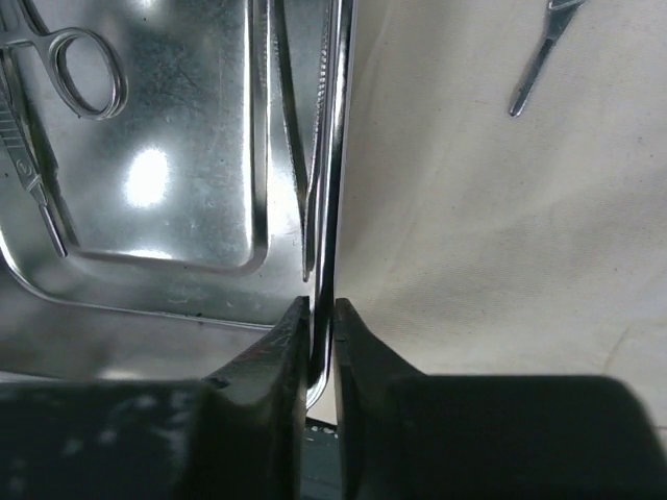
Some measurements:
the steel tray at (x=167, y=125) z-depth ... 15 cm
depth reading for the spot at (x=146, y=85) ... 14 cm
lens-to-spot at (x=224, y=81) distance ... 14 cm
camera range to the spot at (x=334, y=446) ... 21 cm
the spot at (x=144, y=263) depth ... 17 cm
the spot at (x=478, y=336) depth ... 17 cm
depth at the spot at (x=315, y=58) ... 13 cm
